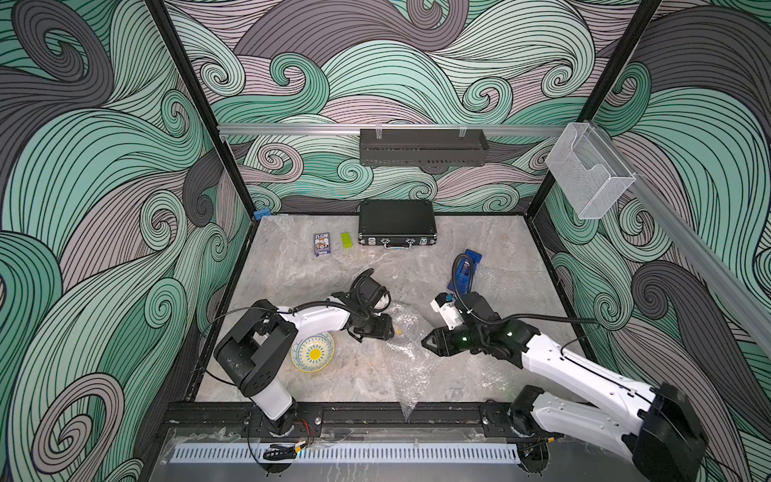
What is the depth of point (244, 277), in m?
1.04
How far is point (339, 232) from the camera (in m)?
1.18
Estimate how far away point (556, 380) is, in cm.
51.7
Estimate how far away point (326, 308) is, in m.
0.60
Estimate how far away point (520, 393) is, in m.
0.70
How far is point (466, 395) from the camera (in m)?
0.79
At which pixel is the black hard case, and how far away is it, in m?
(387, 222), 1.146 m
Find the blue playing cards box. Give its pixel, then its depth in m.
(321, 240), 1.125 m
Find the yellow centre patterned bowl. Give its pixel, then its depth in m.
(313, 354), 0.857 m
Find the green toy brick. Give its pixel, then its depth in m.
(346, 238), 1.138 m
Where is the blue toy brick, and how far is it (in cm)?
(259, 215), 124.6 cm
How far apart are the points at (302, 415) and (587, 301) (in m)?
0.93
